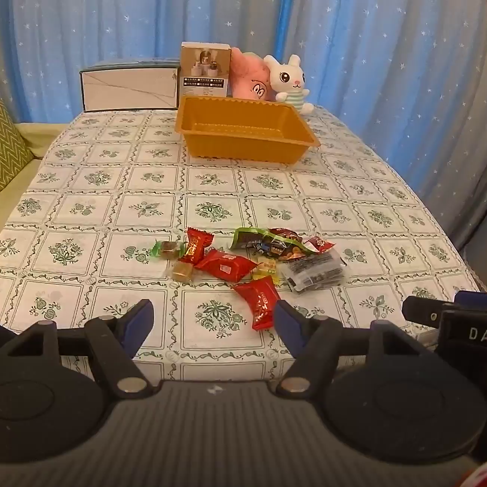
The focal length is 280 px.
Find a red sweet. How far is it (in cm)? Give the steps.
Location: (199, 239)
Edge pixels: (192, 263), (201, 230)
Span in pixels = sqrt((201 - 192)^2 + (263 - 230)^2) = 34 px
Physical span ≈ 4.3 cm
Depth = focal length * physical span / span in pixels = 280 * 4.3 / 34 = 35.4 cm
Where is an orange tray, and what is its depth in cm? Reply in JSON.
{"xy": [216, 139], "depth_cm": 47.9}
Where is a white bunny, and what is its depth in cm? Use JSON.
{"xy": [287, 78], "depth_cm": 66.2}
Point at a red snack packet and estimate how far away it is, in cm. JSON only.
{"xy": [259, 293], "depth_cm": 28.5}
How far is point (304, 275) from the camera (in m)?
0.316
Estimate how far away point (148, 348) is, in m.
0.259
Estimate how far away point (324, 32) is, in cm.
70.1
